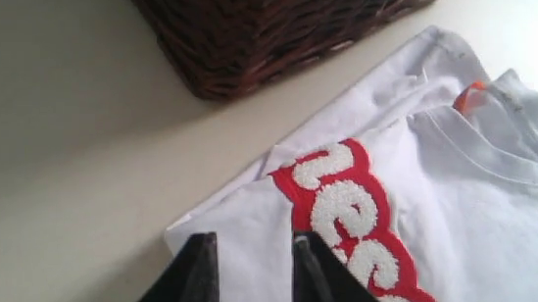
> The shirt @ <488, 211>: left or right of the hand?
Right.
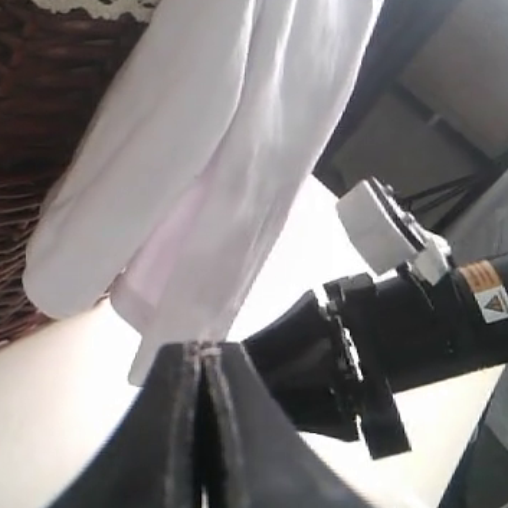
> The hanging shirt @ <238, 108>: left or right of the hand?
Right.
